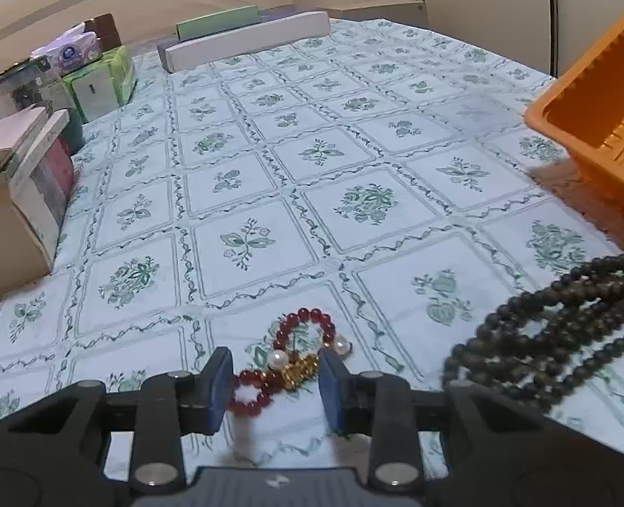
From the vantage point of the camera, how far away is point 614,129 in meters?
0.261

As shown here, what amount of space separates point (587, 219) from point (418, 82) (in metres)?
0.303

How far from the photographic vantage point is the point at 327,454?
143 mm

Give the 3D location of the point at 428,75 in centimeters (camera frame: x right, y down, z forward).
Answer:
(15.3, -22.7, 48.0)

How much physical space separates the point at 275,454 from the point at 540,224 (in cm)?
20.3

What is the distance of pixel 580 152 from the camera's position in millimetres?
210

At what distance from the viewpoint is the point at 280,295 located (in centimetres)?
21.9

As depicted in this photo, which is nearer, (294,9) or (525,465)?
(525,465)

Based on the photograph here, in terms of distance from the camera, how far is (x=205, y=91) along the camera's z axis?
0.561m

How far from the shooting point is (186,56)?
700 mm

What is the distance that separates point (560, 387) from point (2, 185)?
35.4 centimetres

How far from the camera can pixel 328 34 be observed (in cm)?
77.7

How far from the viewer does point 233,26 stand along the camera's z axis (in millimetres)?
789

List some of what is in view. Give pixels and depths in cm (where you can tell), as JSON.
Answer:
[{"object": "red bead bracelet", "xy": [288, 365]}, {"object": "floral tablecloth", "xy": [343, 127], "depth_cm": 38.1}, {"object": "long white box", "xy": [248, 39], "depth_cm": 73.3}, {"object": "black bead necklace", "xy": [563, 338]}]

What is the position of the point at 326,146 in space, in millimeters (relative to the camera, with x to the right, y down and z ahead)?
(13, -94, 354)

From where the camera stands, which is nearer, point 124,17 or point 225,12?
point 225,12

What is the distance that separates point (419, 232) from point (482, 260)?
0.142 ft

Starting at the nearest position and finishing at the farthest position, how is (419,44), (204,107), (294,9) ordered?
(204,107)
(419,44)
(294,9)
